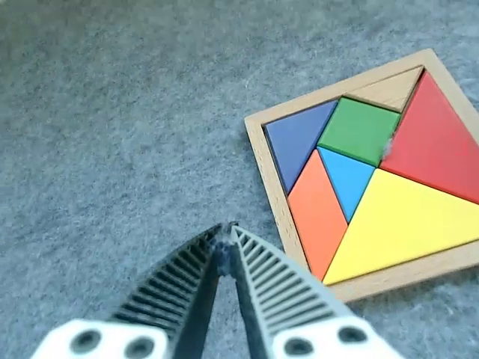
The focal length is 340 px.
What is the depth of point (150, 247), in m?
0.208
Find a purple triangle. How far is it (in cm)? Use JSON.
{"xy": [297, 137], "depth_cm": 20.3}
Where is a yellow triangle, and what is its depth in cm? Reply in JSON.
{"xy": [408, 225], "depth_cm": 17.0}
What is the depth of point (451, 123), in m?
0.185
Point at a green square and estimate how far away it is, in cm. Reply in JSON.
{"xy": [359, 129], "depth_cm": 19.5}
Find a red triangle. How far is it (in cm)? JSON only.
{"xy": [434, 137], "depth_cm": 18.4}
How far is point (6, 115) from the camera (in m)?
0.285
